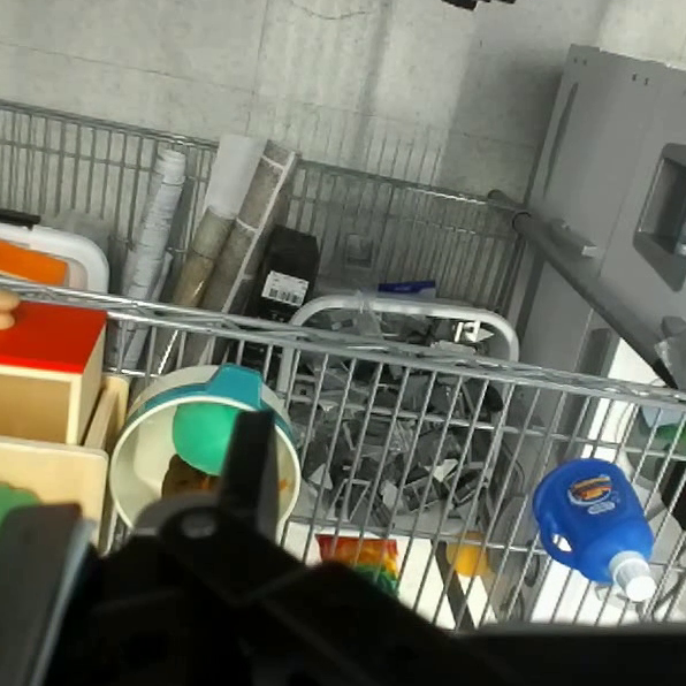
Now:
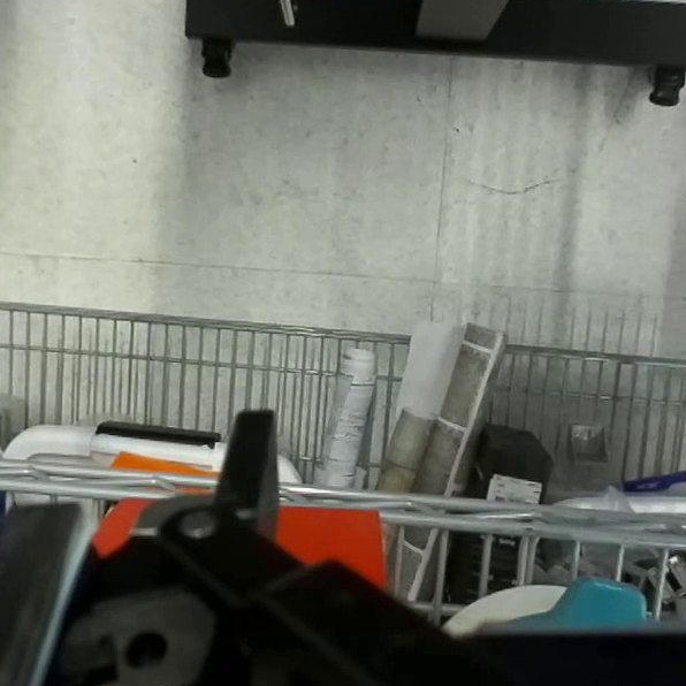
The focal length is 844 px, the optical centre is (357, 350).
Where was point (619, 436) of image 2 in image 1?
[385, 247]
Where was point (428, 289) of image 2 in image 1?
[247, 98]
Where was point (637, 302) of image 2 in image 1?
[425, 131]
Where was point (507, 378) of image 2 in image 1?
[300, 189]
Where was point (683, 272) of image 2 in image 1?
[468, 110]
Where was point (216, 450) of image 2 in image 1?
[34, 232]
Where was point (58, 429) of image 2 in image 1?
out of view
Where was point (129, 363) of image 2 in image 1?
out of view
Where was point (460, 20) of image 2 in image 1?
out of view
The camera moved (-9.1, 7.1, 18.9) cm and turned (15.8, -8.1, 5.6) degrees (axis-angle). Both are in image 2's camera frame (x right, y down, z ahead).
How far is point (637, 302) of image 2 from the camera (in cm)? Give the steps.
In image 1: (425, 131)
Lens distortion: small
Corrected for the turn = (425, 131) rotated by (-15.8, 8.1, -5.6) degrees = (533, 355)
Parallax in x = 533 - 637 = -104 px
Pixels from centre = 533 - 357 = 176 px
Depth = (focal length * move right - pixels from centre * move ahead) / parallax = (844 * (-9.1) - 176 * 18.9) / (-104) = (-7680.4 - 3326.4) / (-104) = -11006.8 / (-104) = 105.8 cm
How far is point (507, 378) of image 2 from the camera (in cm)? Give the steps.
In image 1: (300, 189)
Lens distortion: small
Corrected for the turn = (300, 189) rotated by (-15.8, 8.1, -5.6) degrees = (416, 424)
Parallax in x = 416 - 507 = -91 px
Pixels from centre = 416 - 357 = 59 px
Depth = (focal length * move right - pixels from centre * move ahead) / parallax = (844 * (-9.1) - 59 * 18.9) / (-91) = (-7680.4 - 1115.1) / (-91) = -8795.5 / (-91) = 96.7 cm
